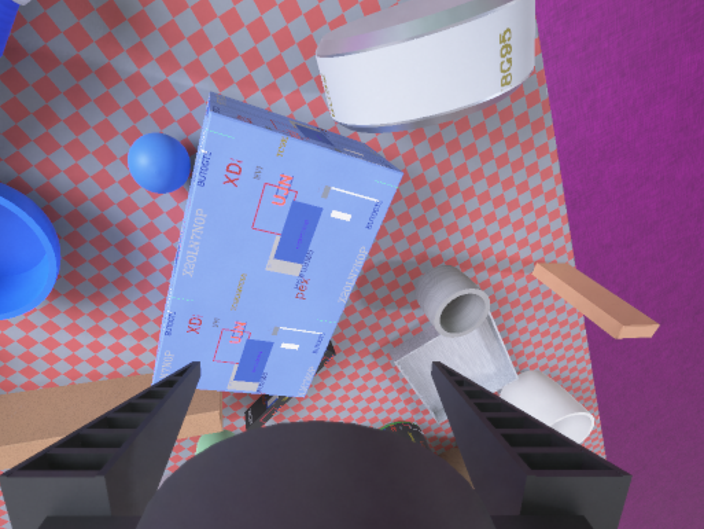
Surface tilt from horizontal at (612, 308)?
90 degrees
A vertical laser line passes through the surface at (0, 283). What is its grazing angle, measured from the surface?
28 degrees
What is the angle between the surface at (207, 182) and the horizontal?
0 degrees
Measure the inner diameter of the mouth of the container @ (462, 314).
3.2 centimetres
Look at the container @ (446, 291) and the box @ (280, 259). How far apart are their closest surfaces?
7.6 centimetres
